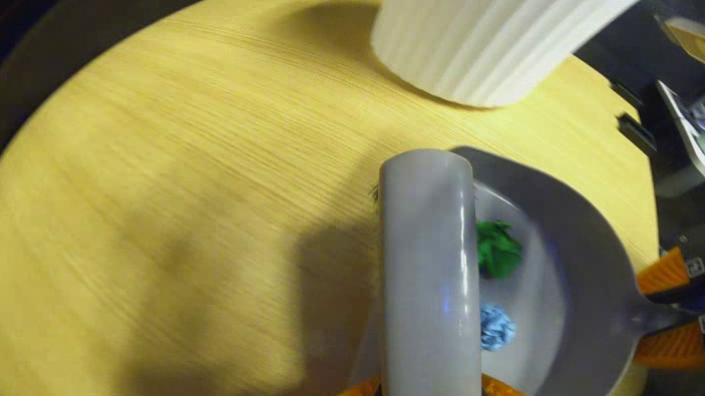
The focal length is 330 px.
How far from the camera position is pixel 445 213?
99 mm

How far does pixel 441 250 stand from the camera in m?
0.10

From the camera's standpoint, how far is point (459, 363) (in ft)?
0.27

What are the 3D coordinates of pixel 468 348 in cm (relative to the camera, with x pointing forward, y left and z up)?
(8.5, -3.5, -5.3)

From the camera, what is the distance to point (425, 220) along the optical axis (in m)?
0.10

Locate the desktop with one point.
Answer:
(171, 211)

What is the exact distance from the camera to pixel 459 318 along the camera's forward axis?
0.287ft

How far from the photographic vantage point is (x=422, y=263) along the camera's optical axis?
0.10 metres

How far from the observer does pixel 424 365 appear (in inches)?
3.31

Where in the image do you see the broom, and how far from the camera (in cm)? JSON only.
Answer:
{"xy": [429, 301], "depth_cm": 9.0}

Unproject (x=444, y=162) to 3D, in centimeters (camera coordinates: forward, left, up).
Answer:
(10.4, -3.0, 1.4)

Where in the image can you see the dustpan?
(568,281)

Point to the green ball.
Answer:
(498, 247)

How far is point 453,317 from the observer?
0.09 m

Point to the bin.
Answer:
(502,0)
